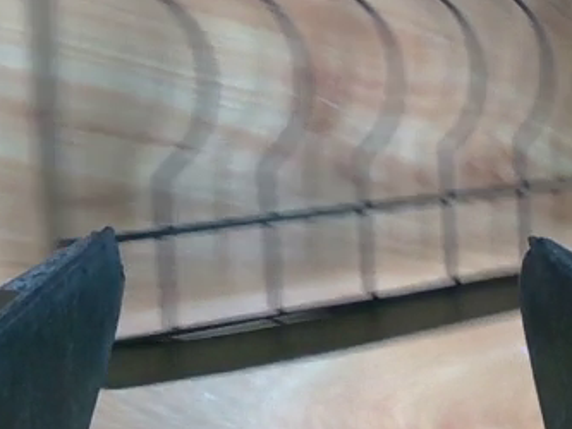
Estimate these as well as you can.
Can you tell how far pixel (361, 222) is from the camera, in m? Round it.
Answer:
It's 0.29 metres away.
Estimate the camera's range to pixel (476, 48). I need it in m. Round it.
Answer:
It's about 0.31 metres away.
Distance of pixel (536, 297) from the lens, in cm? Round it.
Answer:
It's about 14 centimetres away.
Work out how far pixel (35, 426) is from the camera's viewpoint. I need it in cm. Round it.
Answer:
11 centimetres.
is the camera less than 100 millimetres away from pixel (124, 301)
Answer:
no
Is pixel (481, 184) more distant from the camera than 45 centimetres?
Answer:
no
